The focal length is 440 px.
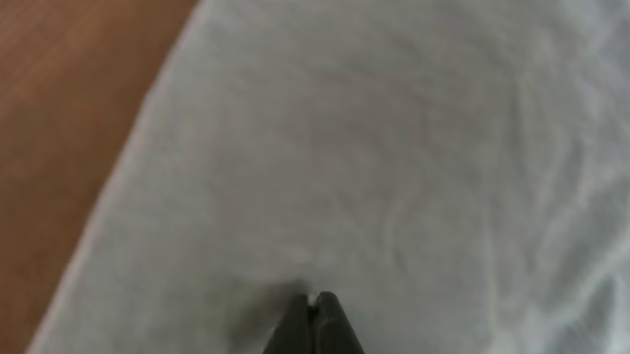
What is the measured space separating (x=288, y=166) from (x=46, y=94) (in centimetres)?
6.5

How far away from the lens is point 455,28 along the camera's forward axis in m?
0.106

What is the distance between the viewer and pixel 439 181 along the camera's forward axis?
0.332 feet

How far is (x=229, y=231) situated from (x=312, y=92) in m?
0.039

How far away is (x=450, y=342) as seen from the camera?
9.7cm

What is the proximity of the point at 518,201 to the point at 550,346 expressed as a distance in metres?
0.033

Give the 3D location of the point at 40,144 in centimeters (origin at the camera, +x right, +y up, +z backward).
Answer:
(-6.8, 0.8, -10.8)

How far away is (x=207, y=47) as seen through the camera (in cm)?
10.9

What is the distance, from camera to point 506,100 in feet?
0.338

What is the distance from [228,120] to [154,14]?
0.115ft

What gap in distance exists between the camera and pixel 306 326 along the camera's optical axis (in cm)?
7.7

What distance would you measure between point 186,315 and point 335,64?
2.73 inches

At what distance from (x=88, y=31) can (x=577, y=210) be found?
0.127 metres

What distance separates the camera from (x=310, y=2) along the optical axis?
10.9 cm

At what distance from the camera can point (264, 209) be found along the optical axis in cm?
10.3

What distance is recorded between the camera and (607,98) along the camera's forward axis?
101mm

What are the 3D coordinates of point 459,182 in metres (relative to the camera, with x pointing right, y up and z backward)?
(0.034, -0.001, -0.101)

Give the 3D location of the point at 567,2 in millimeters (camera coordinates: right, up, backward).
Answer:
(63, 44, -105)
